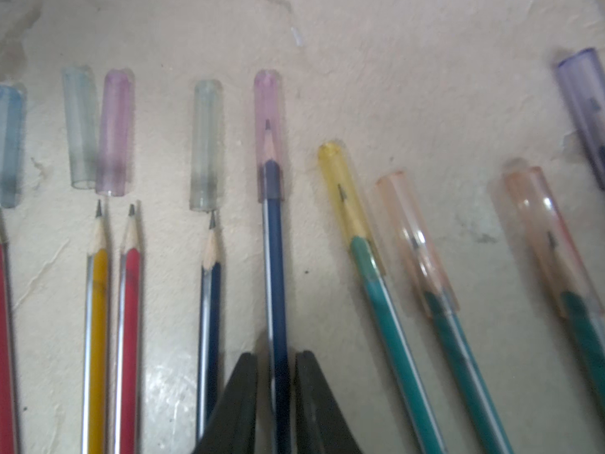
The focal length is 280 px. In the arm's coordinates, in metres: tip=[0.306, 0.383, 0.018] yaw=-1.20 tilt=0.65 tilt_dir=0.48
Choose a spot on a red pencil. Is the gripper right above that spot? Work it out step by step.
Red pencil: pixel (127, 401)
Where the gripper would land: (278, 373)
Offset right in the picture ≈ -0.054 m
Offset up in the picture ≈ -0.011 m
Picture right, in the arm's axes = (cos(yaw), sin(yaw)) = (cos(-1.20), sin(-1.20)) = (0.362, -0.932)
Picture up, in the arm's axes = (-sin(yaw), cos(yaw)) = (0.932, 0.362)
Move = offset right × picture right + offset up × picture up = -0.054 × (0.362, -0.932) + (-0.011) × (0.932, 0.362) = (-0.030, 0.046) m
Goal = tip + move = (0.306, 0.383) + (-0.030, 0.046) = (0.276, 0.429) m
Distance to move = √((-0.030)² + 0.046²) = 0.055 m
Lined up (within 0.02 m)? 0.055 ≥ 0.02, so no
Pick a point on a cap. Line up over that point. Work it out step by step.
Cap: pixel (550, 239)
Where the gripper would land: (278, 373)
Offset right in the picture ≈ 0.092 m
Offset up in the picture ≈ 0.043 m
Picture right, in the arm's axes = (cos(yaw), sin(yaw)) = (cos(-1.20), sin(-1.20)) = (0.362, -0.932)
Picture up, in the arm's axes = (-sin(yaw), cos(yaw)) = (0.932, 0.362)
Move = offset right × picture right + offset up × picture up = 0.092 × (0.362, -0.932) + 0.043 × (0.932, 0.362) = (0.073, -0.070) m
Goal = tip + move = (0.306, 0.383) + (0.073, -0.070) = (0.379, 0.313) m
Distance to move = √(0.073² + (-0.070)²) = 0.101 m
Lined up to begin with (within 0.02 m)? 0.101 ≥ 0.02, so no
